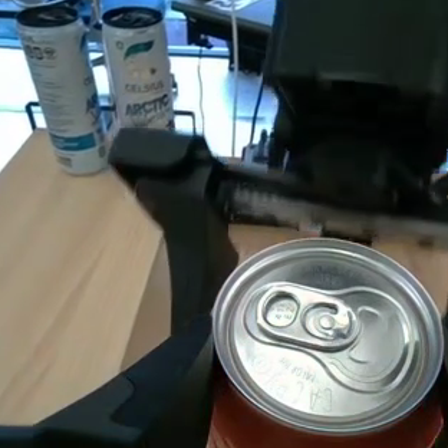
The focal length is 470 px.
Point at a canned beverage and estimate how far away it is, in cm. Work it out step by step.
Pixel: (134, 23)
Endpoints: (108, 73), (169, 64)
Size in the image = sqrt((169 - 108)^2 + (73 - 64)^2) = 62 px
Actual size ≈ 5.6 cm
Depth = focal length * actual size / size in the image = 470 * 5.6 / 62 = 42.5 cm
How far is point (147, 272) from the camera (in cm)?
40.5
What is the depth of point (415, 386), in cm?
8.9
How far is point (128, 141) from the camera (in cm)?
17.1
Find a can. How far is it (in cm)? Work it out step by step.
Pixel: (50, 26)
Endpoints: (37, 97), (94, 80)
Size in the image = sqrt((94 - 37)^2 + (97 - 80)^2) = 59 px
Actual size ≈ 5.5 cm
Depth = focal length * actual size / size in the image = 470 * 5.5 / 59 = 43.8 cm
